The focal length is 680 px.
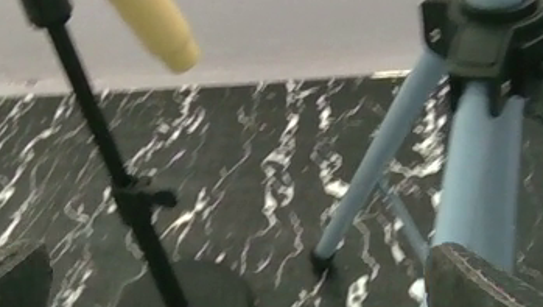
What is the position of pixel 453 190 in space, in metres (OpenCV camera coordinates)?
(0.063, 0.013, 0.233)

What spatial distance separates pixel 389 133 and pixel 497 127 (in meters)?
0.106

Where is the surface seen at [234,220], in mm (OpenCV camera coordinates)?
(-33, 60, 598)

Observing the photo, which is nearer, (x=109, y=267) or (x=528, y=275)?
(x=528, y=275)

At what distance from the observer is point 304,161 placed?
64.1 centimetres

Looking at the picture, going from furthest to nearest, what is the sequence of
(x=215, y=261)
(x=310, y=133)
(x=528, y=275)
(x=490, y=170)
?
(x=310, y=133) → (x=215, y=261) → (x=528, y=275) → (x=490, y=170)

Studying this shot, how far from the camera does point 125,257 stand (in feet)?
1.928

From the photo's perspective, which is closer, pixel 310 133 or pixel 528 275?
pixel 528 275

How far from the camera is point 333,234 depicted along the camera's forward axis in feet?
1.533

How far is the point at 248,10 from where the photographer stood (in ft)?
2.415

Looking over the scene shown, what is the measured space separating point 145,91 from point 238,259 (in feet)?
1.012

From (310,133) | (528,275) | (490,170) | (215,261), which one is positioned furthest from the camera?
(310,133)

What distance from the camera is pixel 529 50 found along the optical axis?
21.9 cm

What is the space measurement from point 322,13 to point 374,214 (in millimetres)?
254

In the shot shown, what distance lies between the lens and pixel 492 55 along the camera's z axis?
0.709ft

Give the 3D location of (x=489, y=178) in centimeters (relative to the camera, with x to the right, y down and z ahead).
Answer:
(7.6, 0.9, 23.7)

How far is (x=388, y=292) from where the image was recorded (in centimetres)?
50.6

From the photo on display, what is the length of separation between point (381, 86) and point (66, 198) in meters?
0.342

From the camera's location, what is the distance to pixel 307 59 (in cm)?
75.2

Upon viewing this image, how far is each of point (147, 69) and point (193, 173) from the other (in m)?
0.199

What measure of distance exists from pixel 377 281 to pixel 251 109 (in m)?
0.273

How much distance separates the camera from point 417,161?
0.610 meters
